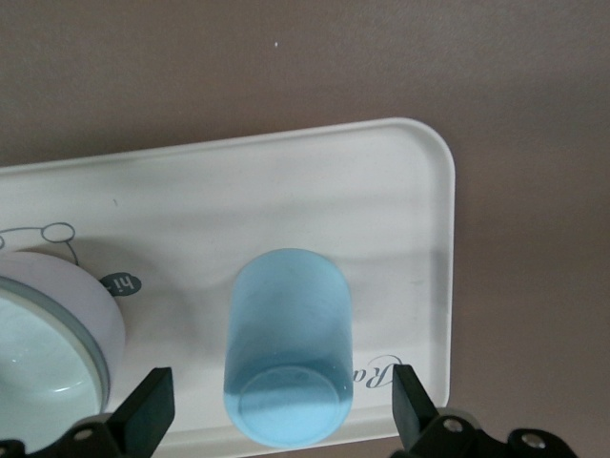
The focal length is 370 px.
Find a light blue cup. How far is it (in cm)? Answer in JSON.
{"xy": [289, 385], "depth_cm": 14.4}
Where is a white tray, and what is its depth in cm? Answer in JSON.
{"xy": [358, 195], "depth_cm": 21.0}
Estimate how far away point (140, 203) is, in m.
0.206
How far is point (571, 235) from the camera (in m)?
0.227
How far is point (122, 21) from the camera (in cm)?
17.6
